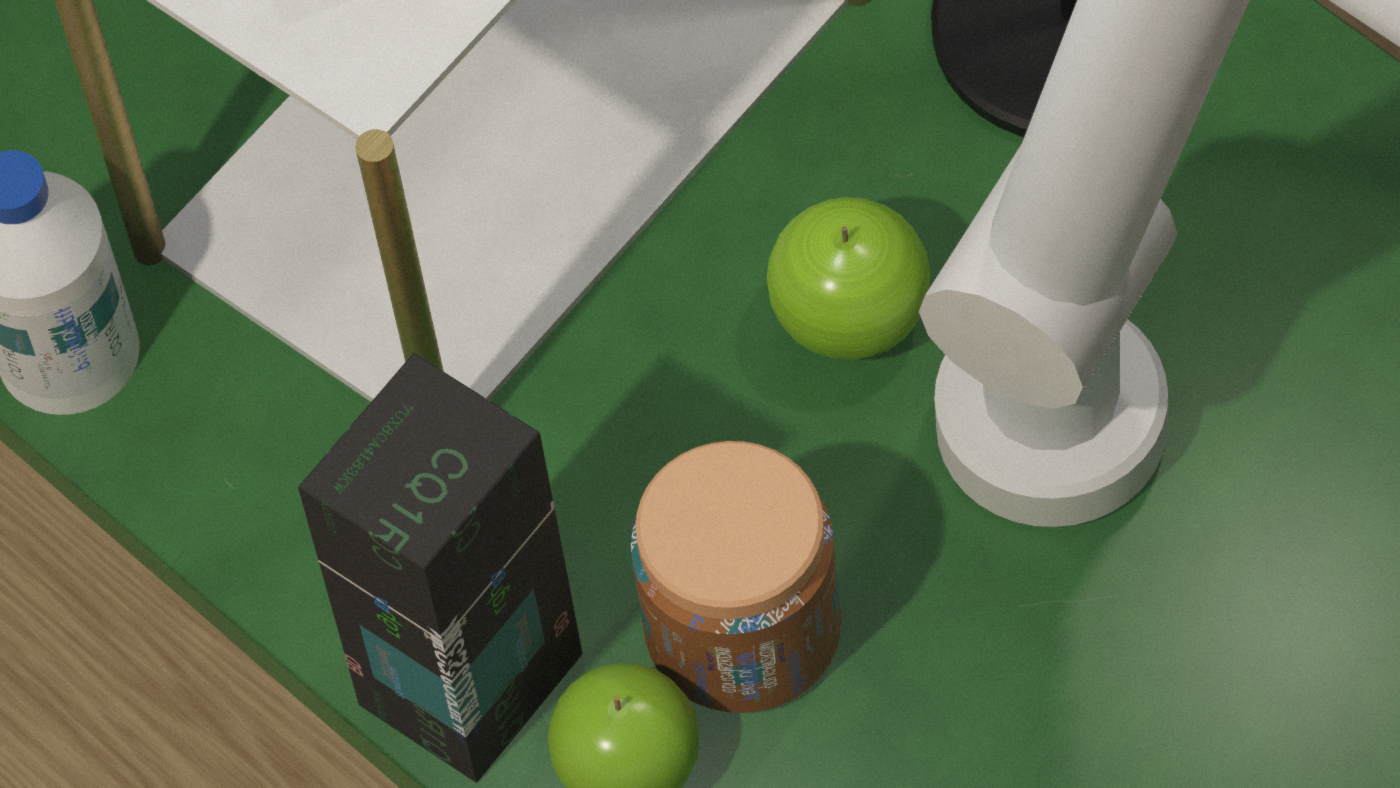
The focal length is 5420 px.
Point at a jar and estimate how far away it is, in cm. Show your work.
Pixel: (736, 577)
Endpoints: (637, 589), (835, 564)
Size in the image = sqrt((835 - 637)**2 + (589 - 564)**2) = 200 px
Actual size ~ 8.5 cm
Distance from the camera = focal length * actual size / size in the image = 5420 * 8.5 / 200 = 230.3 cm
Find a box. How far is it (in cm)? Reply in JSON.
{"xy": [444, 565], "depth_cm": 220.6}
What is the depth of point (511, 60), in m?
2.544
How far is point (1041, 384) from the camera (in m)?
2.304
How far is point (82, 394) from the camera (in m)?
2.460
